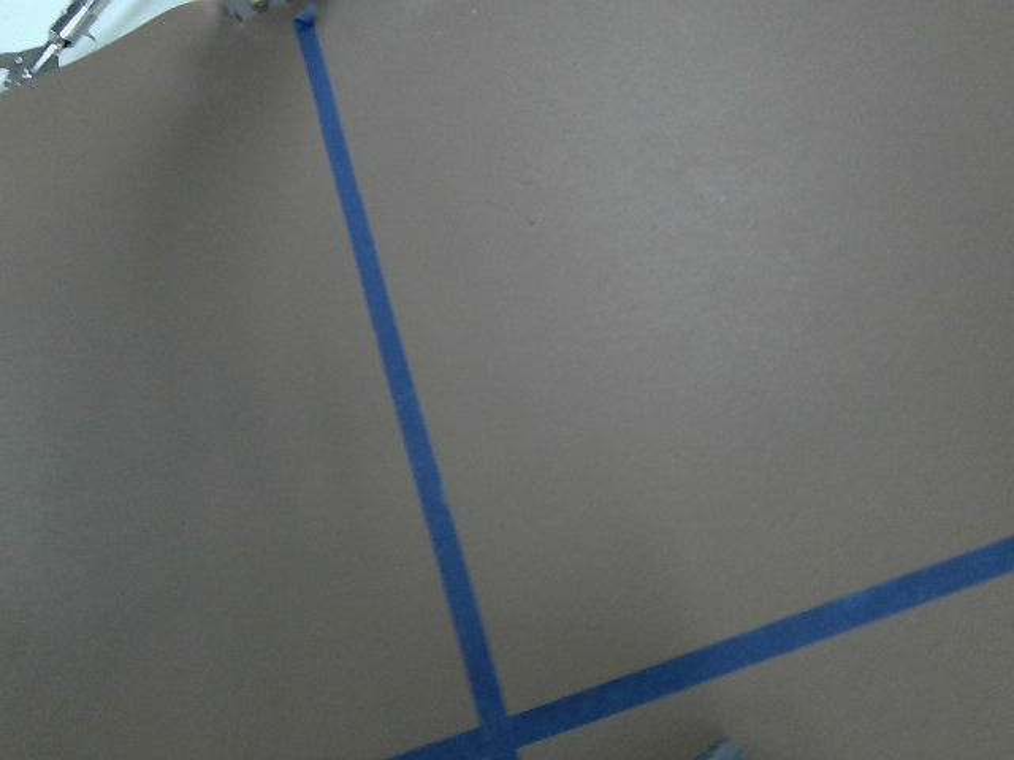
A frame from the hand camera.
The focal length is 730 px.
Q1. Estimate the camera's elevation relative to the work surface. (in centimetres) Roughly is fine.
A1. 27 cm

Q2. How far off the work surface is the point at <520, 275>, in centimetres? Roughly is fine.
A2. 0 cm

